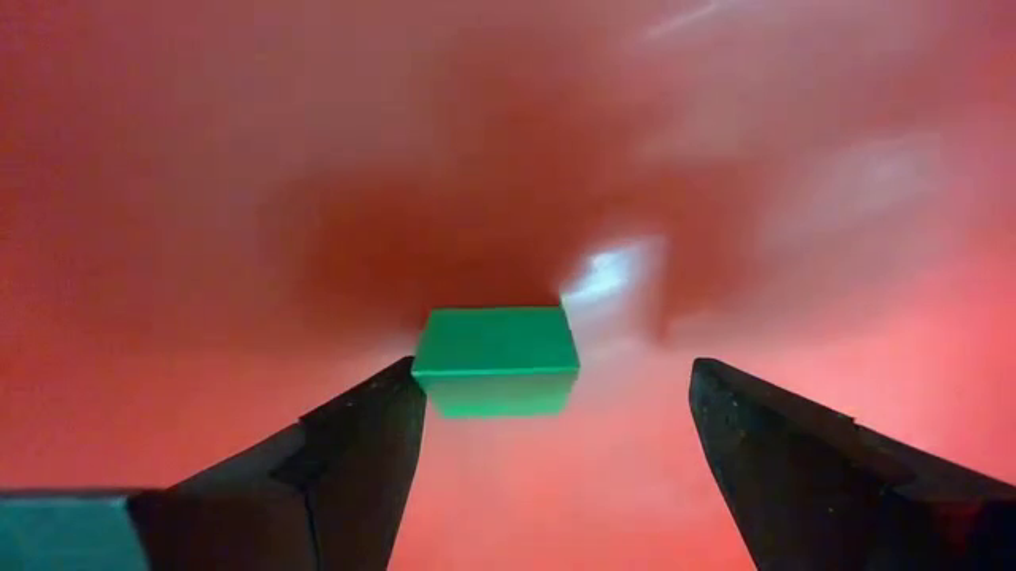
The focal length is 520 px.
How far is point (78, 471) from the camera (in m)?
0.140
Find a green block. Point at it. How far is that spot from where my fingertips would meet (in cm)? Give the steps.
Where the fingertips would meet: pixel (560, 380), depth ~ 11.0 cm
Green block: pixel (496, 364), depth ~ 9.8 cm
Ahead = object depth - fingertip depth = 9.8 - 11.0 = -1.2 cm
Right of the fingertips ~ -1.3 cm
Down from the fingertips ~ -0.5 cm
Total distance = sqrt(ahead**2 + right**2 + down**2) = sqrt((-1.2)**2 + (-1.3)**2 + (-0.5)**2) = 1.8 cm
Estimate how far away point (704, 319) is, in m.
0.128
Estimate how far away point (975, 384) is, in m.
0.136
